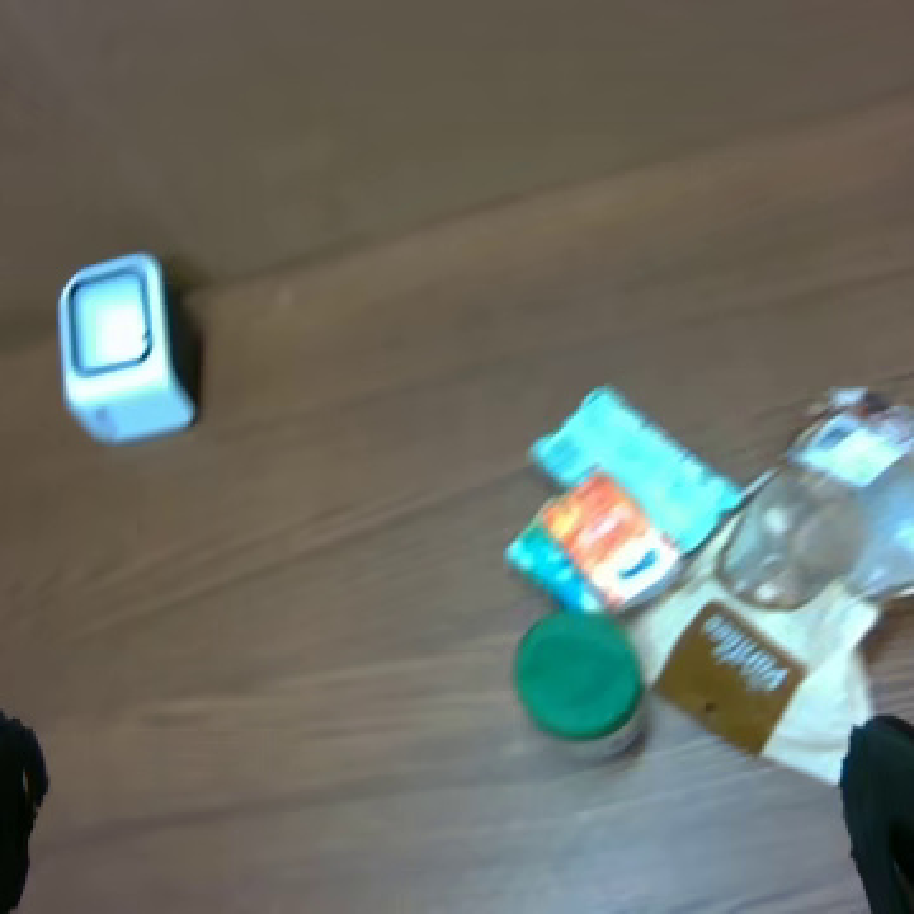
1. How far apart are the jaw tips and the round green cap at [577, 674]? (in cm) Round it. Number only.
34
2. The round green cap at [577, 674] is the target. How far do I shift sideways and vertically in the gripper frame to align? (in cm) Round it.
6 right / 21 down
